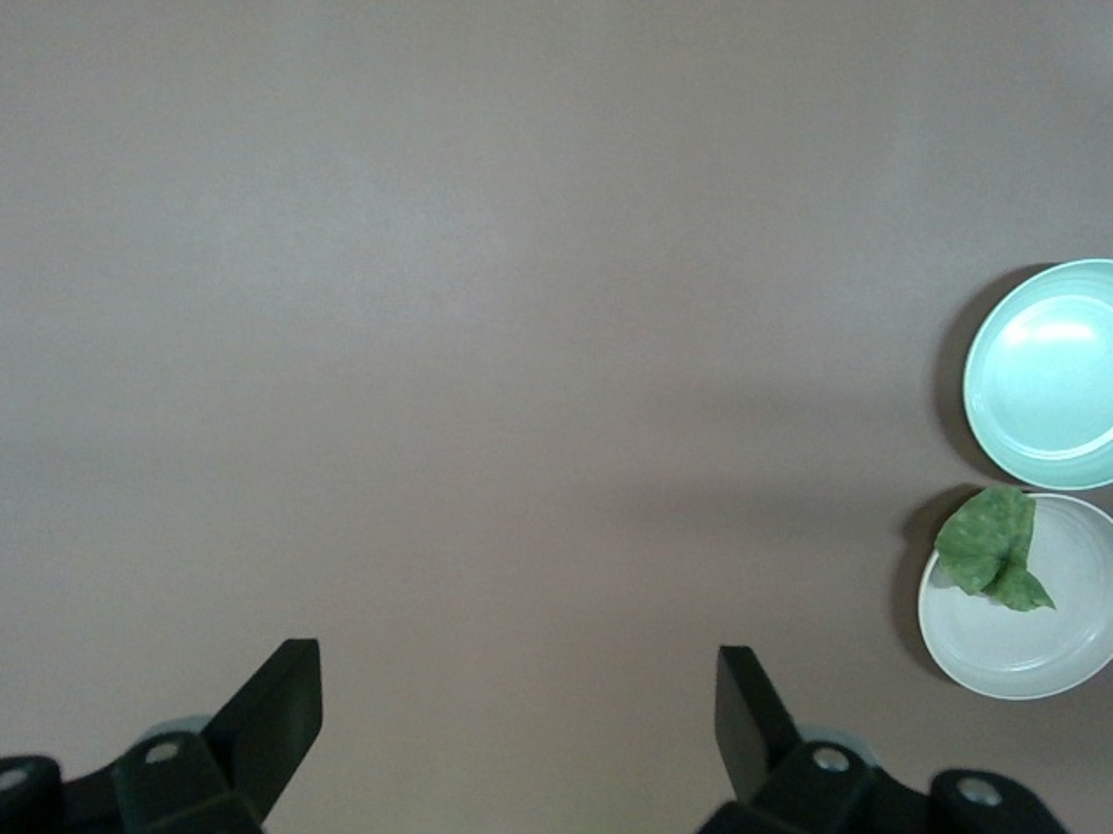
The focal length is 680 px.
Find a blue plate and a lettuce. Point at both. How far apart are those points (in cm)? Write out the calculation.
Blue plate: pixel (1037, 386), depth ≈ 58.9 cm
Lettuce: pixel (983, 542), depth ≈ 57.7 cm
Gap across the image ≈ 14.7 cm
Depth gap = 58.9 - 57.7 = 1.2 cm
Total distance = √(gap across the image² + depth gap²) = √(14.7² + 1.2²) = 14.7 cm
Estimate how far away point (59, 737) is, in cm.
66.7
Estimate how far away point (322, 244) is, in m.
0.59
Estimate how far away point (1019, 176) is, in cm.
56.9
